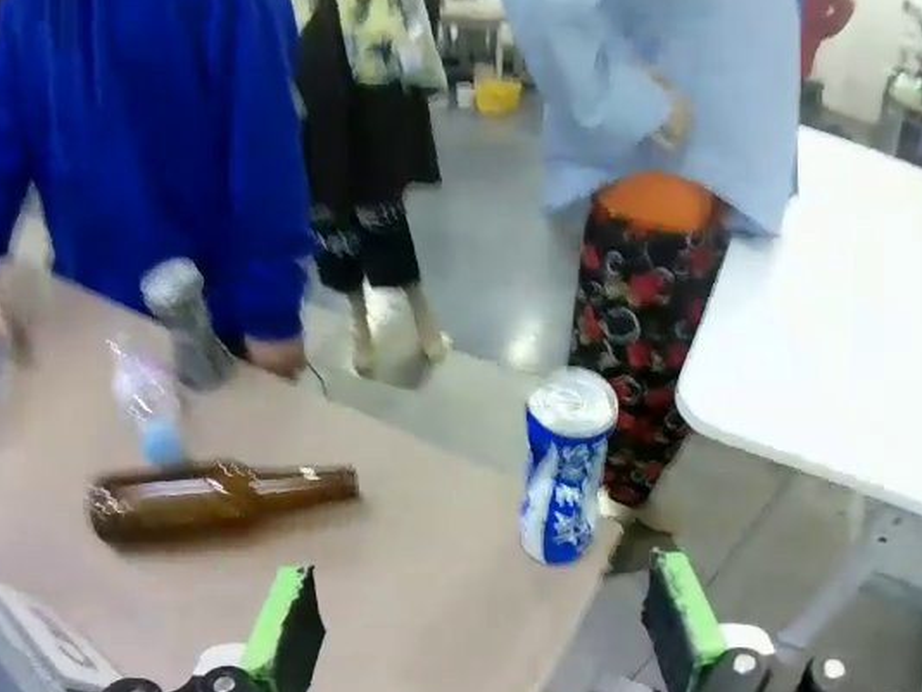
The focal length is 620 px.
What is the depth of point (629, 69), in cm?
58.3
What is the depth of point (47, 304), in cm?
67.0
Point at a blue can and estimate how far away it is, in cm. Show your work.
Pixel: (568, 466)
Edges: (525, 463), (602, 468)
Size in pixels = sqrt((602 - 525)^2 + (468 - 463)^2) = 77 px
True size ≈ 4.6 cm
Distance from the camera = focal length * true size / size in pixels = 620 * 4.6 / 77 = 37.0 cm
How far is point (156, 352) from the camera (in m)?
0.588
